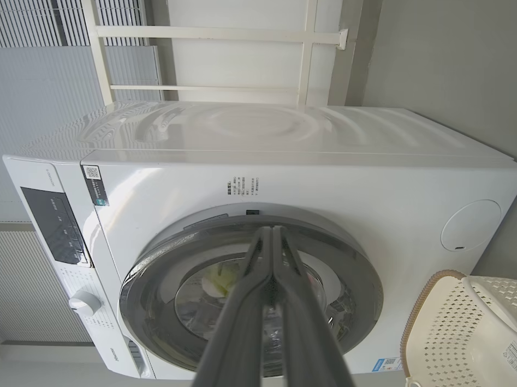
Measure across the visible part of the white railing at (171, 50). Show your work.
True size ≈ 76.4 cm
Edge pixels: (91, 50), (312, 50)
Size in the image = 312 - 91 = 221 px
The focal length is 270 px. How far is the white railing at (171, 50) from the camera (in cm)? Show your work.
Distance from the camera = focal length * true size / size in the image = 270 * 76.4 / 221 = 93.3 cm
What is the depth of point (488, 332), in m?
0.490
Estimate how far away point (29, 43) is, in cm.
92.8
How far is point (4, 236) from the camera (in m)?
1.365
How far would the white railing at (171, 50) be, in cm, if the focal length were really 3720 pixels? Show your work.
Distance from the camera = focal length * true size / size in the image = 3720 * 76.4 / 221 = 1286.0 cm
